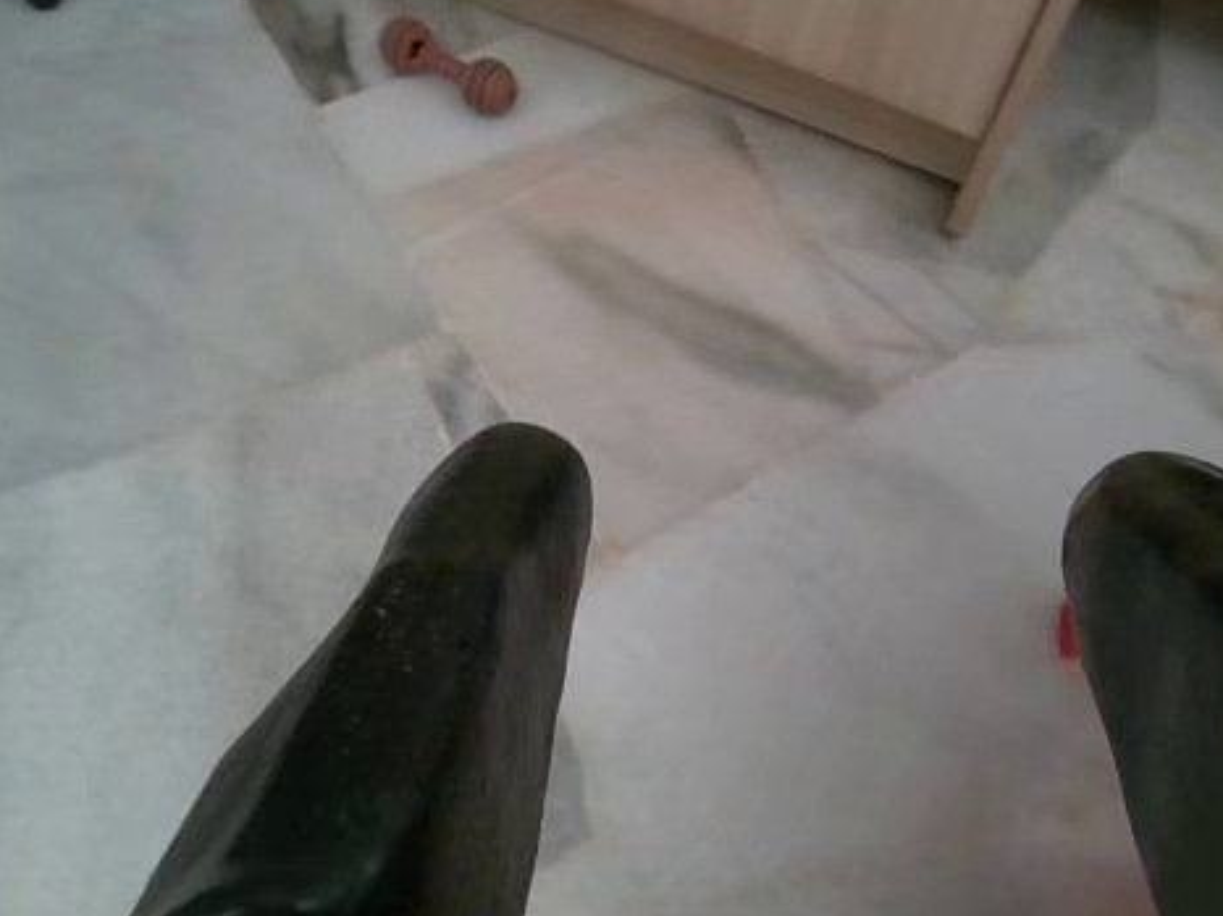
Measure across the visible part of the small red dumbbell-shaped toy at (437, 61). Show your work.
True size ≈ 11.4 cm
Endpoints: (381, 33), (515, 100)
Size in the image = √((515 - 381)² + (100 - 33)²) = 150 px
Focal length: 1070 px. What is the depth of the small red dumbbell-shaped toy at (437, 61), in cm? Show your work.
Distance = focal length · true size / size in the image = 1070 · 11.4 / 150 = 81.3 cm
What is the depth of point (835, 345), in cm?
74.3
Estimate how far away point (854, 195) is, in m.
0.827
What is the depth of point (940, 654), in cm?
62.3
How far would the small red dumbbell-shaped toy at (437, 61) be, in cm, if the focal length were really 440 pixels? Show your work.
Distance = focal length · true size / size in the image = 440 · 11.4 / 150 = 33.4 cm
